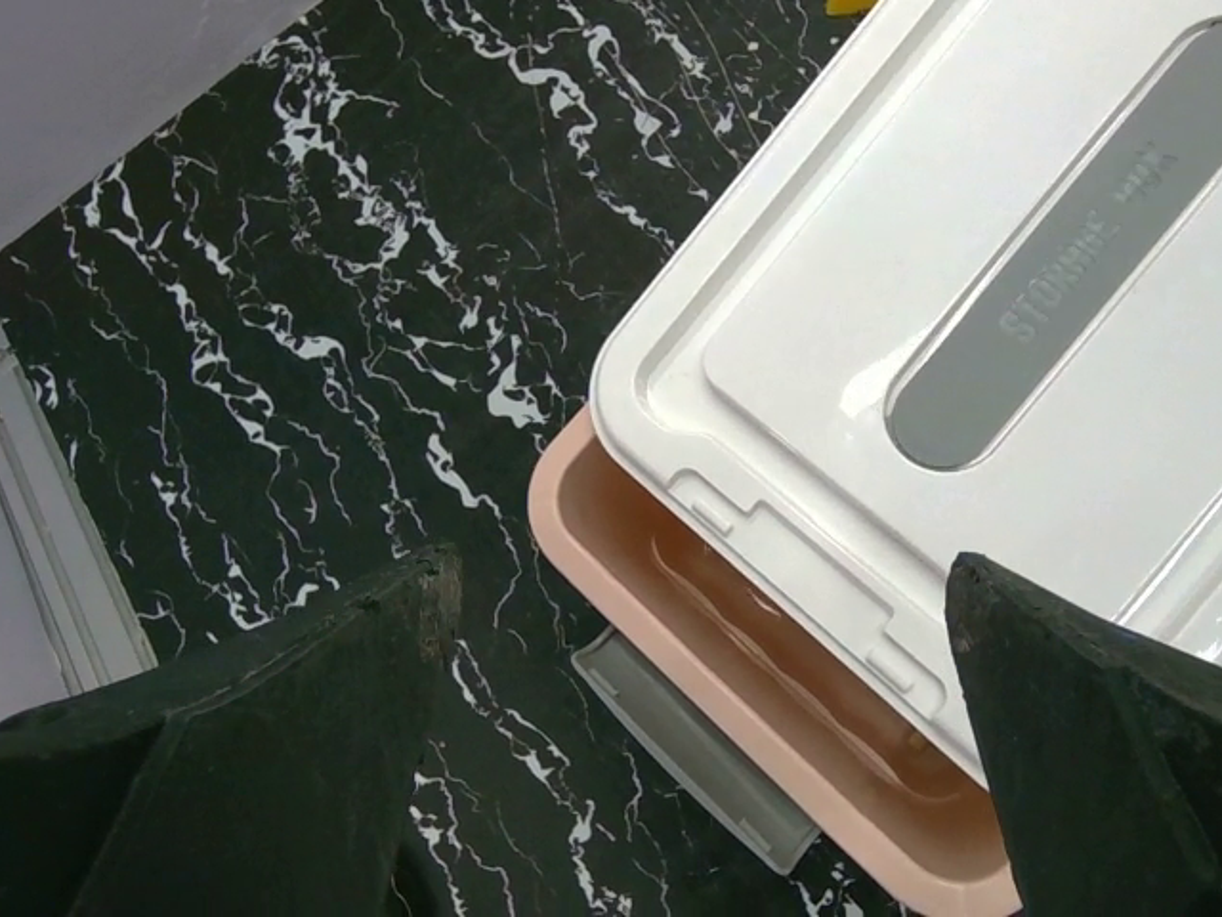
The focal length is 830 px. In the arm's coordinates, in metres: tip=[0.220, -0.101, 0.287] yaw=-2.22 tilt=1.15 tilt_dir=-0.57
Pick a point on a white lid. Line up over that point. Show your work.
White lid: pixel (1163, 209)
Where the gripper would land: (798, 641)
Error right in the image ≈ 0.131 m
Error up in the image ≈ 0.127 m
Image right, in the arm's axes = (cos(yaw), sin(yaw)) = (cos(-2.22), sin(-2.22)) = (-0.605, -0.797)
Image up, in the arm's axes = (-sin(yaw), cos(yaw)) = (0.797, -0.605)
Move = error right × image right + error up × image up = 0.131 × (-0.605, -0.797) + 0.127 × (0.797, -0.605) = (0.022, -0.181) m
Goal = tip + move = (0.220, -0.101) + (0.022, -0.181) = (0.242, -0.282) m
Distance to move = √(0.022² + (-0.181)²) = 0.182 m
Lined up before moving (within 0.02 m)? 0.182 ≥ 0.02, so no
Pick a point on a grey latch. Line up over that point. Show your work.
Grey latch: pixel (695, 753)
Where the gripper would land: (798, 641)
Error right in the image ≈ -0.027 m
Error up in the image ≈ -0.043 m
Image right, in the arm's axes = (cos(yaw), sin(yaw)) = (cos(-2.22), sin(-2.22)) = (-0.605, -0.797)
Image up, in the arm's axes = (-sin(yaw), cos(yaw)) = (0.797, -0.605)
Move = error right × image right + error up × image up = -0.027 × (-0.605, -0.797) + (-0.043) × (0.797, -0.605) = (-0.018, 0.048) m
Goal = tip + move = (0.220, -0.101) + (-0.018, 0.048) = (0.202, -0.053) m
Distance to move = √((-0.018)² + 0.048²) = 0.051 m
Lined up before moving (within 0.02 m)? 0.051 ≥ 0.02, so no
